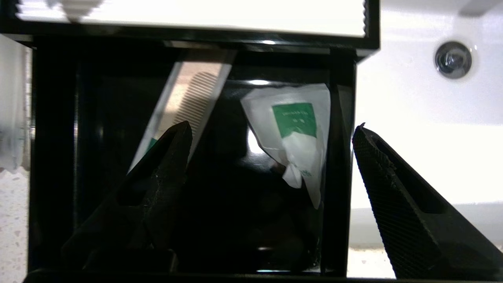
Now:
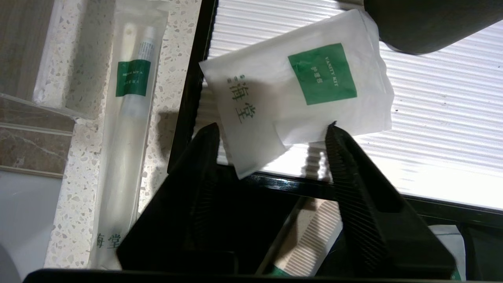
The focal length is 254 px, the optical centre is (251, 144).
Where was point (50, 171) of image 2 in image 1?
out of view
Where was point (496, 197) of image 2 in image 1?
[321, 23]
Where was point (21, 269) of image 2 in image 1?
out of view
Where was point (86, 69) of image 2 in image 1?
out of view
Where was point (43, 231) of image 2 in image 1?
out of view
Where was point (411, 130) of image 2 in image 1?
out of view
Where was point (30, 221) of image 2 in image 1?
out of view
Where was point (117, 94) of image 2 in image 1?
out of view
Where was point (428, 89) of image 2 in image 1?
out of view
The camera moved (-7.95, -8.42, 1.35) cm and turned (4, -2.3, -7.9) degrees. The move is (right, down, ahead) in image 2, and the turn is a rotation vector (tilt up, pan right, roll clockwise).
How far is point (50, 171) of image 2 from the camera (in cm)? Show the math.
Same point in image 1: out of view, so can't triangulate
Depth by eye ≈ 43.0 cm
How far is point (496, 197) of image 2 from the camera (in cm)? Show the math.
Same point in image 1: (321, 23)
Lens distortion: small
Corrected for the turn = (321, 23) rotated by (-4, 2.3, 7.9) degrees = (344, 54)
Disparity in x = 344 - 496 = -152 px
Pixels from centre = 344 - 251 = 93 px
Depth = (focal length * move right - pixels from centre * move ahead) / disparity = (254 * (-7.95) - 93 * 1.35) / (-152) = (-2019.3 - 125.55) / (-152) = -2144.85 / (-152) = 14.1 cm
